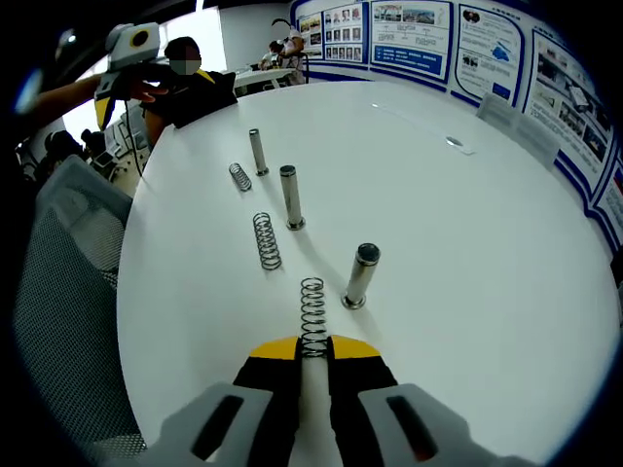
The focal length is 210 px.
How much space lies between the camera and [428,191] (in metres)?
0.210

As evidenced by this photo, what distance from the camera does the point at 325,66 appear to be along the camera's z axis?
2.660 m

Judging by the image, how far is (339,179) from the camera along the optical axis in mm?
223

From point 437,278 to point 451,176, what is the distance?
178 millimetres

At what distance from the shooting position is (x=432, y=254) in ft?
0.514

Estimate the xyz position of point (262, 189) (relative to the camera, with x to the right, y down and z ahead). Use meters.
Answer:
(-0.058, -0.057, 0.217)

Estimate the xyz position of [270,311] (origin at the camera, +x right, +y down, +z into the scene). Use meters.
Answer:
(-0.031, 0.049, 0.133)

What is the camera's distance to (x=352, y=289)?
11.6 cm

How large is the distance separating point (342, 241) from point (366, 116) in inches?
13.83

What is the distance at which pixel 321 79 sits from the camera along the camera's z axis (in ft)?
9.718

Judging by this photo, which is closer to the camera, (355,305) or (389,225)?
(355,305)

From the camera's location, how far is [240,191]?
0.717 ft

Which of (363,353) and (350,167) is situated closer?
(363,353)

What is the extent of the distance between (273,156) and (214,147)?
0.458 feet

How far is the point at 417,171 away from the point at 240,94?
2.985 m

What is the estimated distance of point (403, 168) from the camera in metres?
0.239

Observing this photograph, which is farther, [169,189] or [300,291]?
[169,189]

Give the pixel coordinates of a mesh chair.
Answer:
[58,322]
